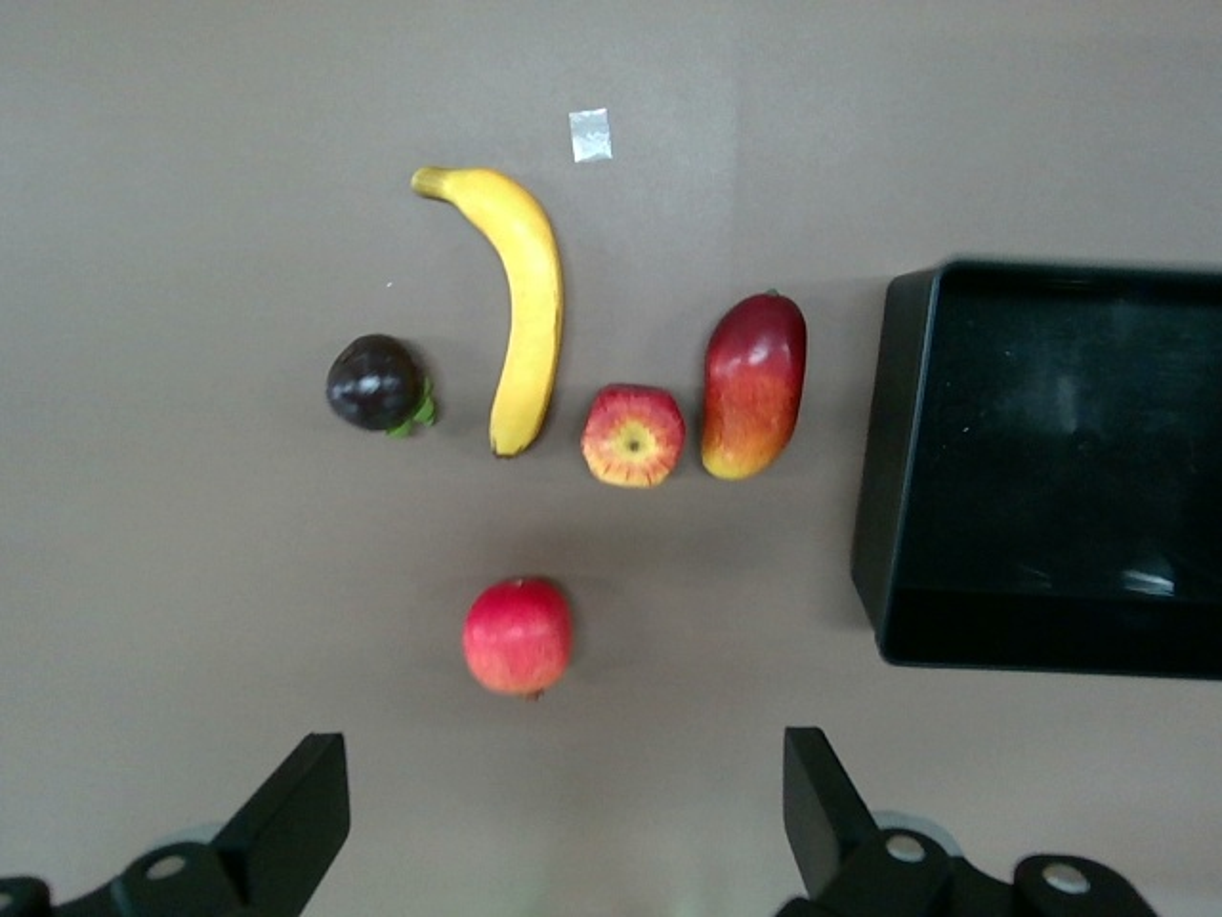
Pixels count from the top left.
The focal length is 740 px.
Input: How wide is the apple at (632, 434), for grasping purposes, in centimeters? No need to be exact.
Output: ~6 cm
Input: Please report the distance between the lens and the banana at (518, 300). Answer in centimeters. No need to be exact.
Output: ~46 cm
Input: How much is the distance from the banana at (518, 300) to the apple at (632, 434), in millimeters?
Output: ~109 mm
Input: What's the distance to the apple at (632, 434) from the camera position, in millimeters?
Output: ~458 mm
